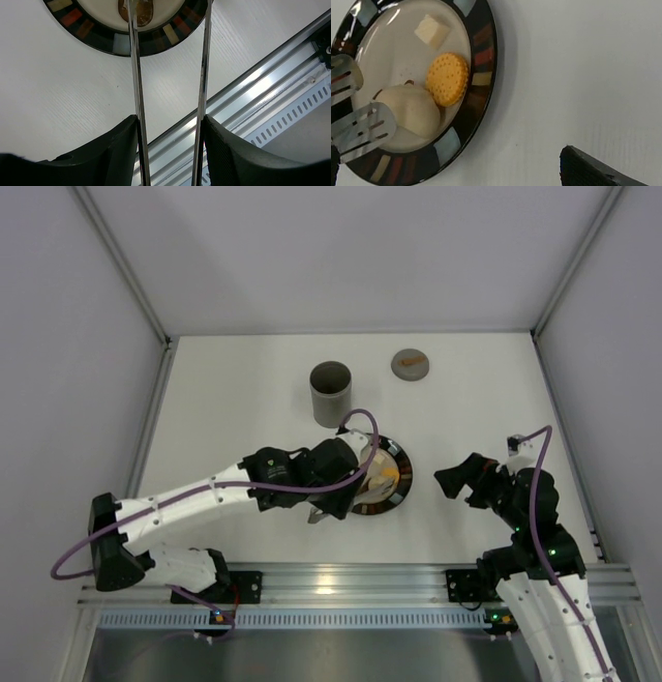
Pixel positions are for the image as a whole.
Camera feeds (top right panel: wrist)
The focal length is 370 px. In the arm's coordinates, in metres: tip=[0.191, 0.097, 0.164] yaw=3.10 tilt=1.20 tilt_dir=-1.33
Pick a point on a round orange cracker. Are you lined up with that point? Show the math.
Round orange cracker: at (447, 78)
Where the gripper would land if lowered vertically: (570, 167)
Gap right in the picture ≈ -0.096 m
Gap up in the picture ≈ 0.079 m
Picture right, in the arm's axes = (cos(yaw), sin(yaw)) = (cos(3.10), sin(3.10)) = (-0.999, 0.042)
Picture up, in the arm's axes = (-sin(yaw), cos(yaw)) = (-0.042, -0.999)
Move = gap right * picture right + gap up * picture up = -0.096 * (-0.999, 0.042) + 0.079 * (-0.042, -0.999) = (0.093, -0.083) m
New position = tip + move = (0.191, 0.097) + (0.093, -0.083) = (0.284, 0.014) m
Length of the move = sqrt(0.093^2 + (-0.083)^2) = 0.125 m
Lined up (within 0.02 m)? 0.125 >= 0.02, so no
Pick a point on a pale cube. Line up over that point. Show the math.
Pale cube: at (431, 30)
Where the gripper would land if lowered vertically: (570, 167)
Gap right in the picture ≈ -0.114 m
Gap up in the picture ≈ 0.128 m
Picture right, in the arm's axes = (cos(yaw), sin(yaw)) = (cos(3.10), sin(3.10)) = (-0.999, 0.042)
Picture up, in the arm's axes = (-sin(yaw), cos(yaw)) = (-0.042, -0.999)
Move = gap right * picture right + gap up * picture up = -0.114 * (-0.999, 0.042) + 0.128 * (-0.042, -0.999) = (0.109, -0.133) m
New position = tip + move = (0.191, 0.097) + (0.109, -0.133) = (0.300, -0.036) m
Length of the move = sqrt(0.109^2 + (-0.133)^2) = 0.172 m
Already lined up (within 0.02 m)? 0.172 >= 0.02, so no
